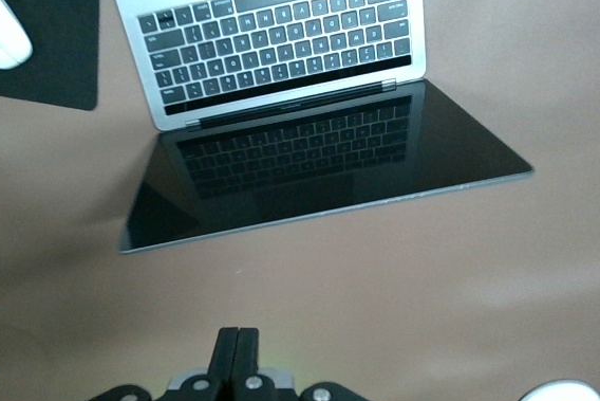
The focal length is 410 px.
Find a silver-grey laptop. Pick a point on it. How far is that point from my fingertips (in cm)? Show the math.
Where the fingertips would meet: pixel (239, 352), depth ≈ 16.4 cm
Silver-grey laptop: pixel (242, 25), depth ≈ 41.7 cm
Forward = object depth - fingertip depth = 41.7 - 16.4 = 25.3 cm
Right of the fingertips ≈ -1.3 cm
Down from the fingertips ≈ -23.7 cm
Distance = √(forward² + right² + down²) = √(25.3² + (-1.3)² + (-23.7)²) = 34.7 cm
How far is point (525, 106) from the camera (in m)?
0.464
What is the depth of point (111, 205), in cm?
49.6
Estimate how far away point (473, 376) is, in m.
0.625
